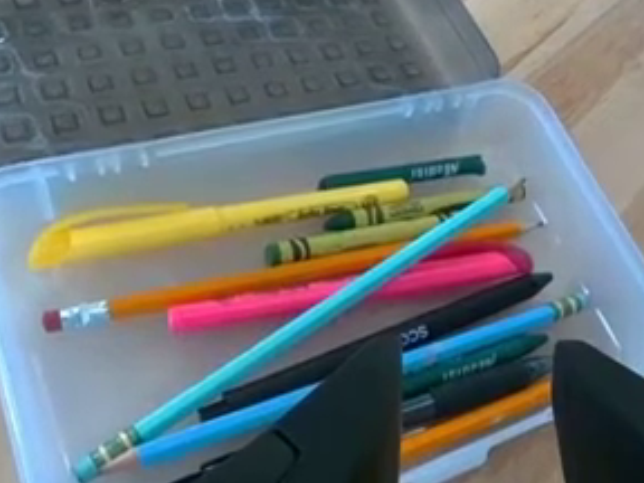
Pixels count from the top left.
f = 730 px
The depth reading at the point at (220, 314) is 25.9 cm.
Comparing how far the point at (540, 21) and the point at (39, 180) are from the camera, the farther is the point at (540, 21).
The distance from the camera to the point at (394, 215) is 29.0 cm.
